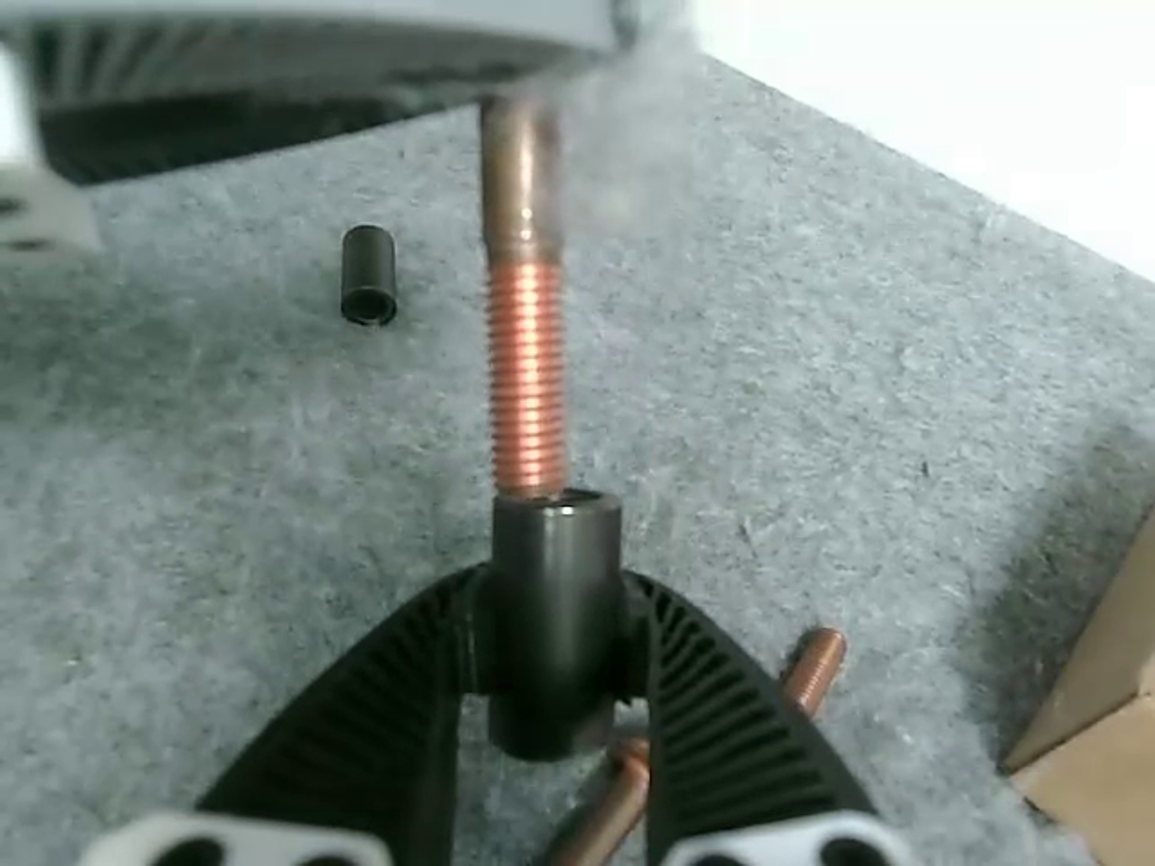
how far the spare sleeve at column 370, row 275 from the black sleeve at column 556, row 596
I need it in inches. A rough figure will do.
7 in.

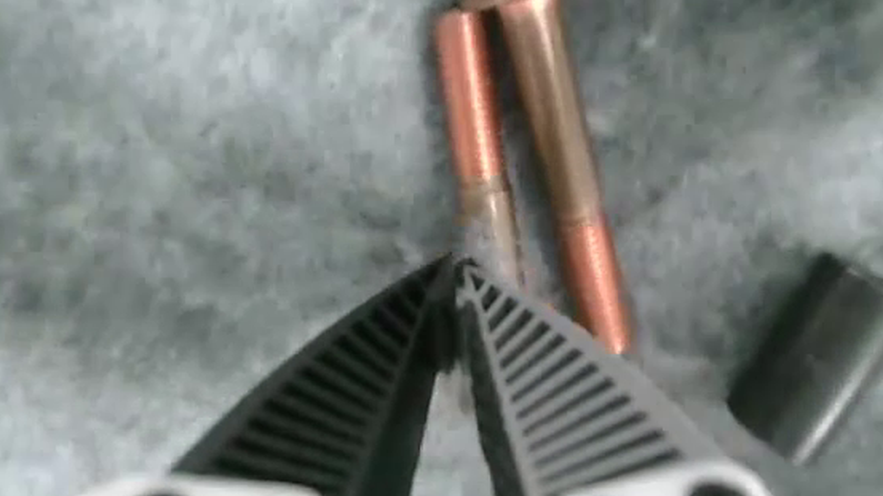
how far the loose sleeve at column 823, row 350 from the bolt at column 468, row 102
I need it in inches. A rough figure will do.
3 in.

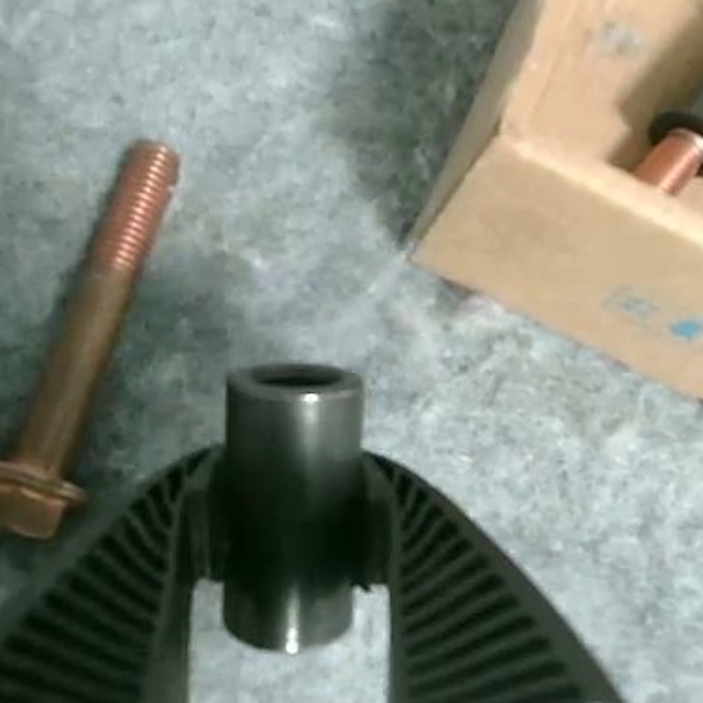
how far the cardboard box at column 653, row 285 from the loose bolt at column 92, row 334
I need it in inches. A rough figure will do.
4 in.

